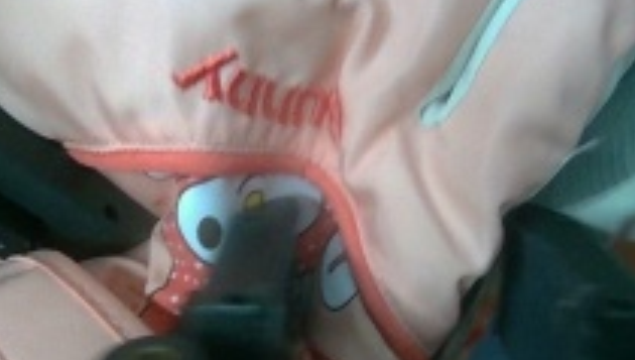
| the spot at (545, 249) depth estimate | 8.2 cm |
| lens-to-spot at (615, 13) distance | 8.4 cm |
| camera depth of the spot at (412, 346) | 9.0 cm |
